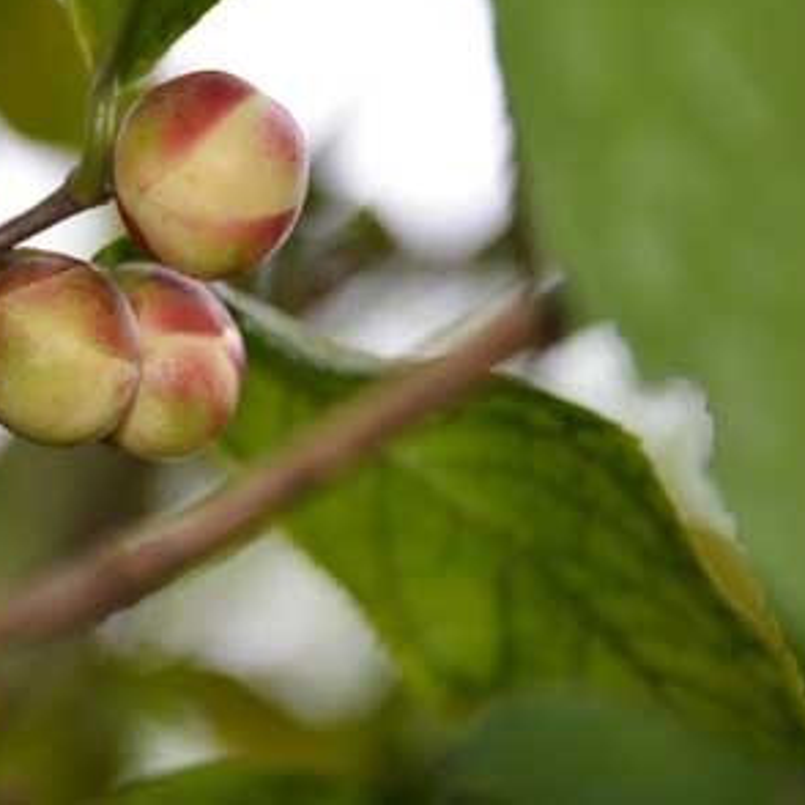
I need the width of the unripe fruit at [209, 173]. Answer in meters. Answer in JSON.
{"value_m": 0.012}
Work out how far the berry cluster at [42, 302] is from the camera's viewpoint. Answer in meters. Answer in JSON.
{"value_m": 0.260}
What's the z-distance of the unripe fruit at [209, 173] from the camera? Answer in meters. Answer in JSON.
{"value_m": 0.263}
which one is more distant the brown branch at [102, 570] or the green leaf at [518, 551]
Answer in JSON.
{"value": "green leaf"}
